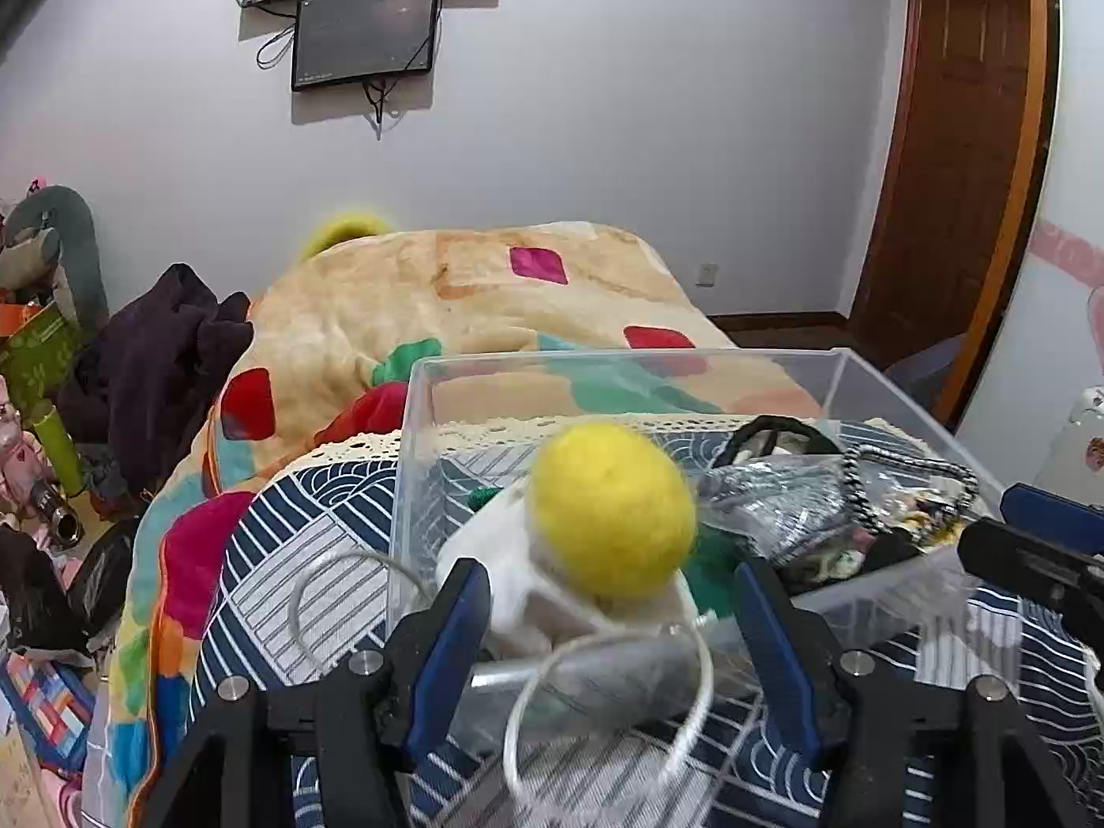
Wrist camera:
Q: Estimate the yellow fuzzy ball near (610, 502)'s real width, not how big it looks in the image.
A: That'd be about 4.1 centimetres.
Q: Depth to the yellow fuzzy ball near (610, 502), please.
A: The yellow fuzzy ball near (610, 502) sits about 11.8 centimetres away.
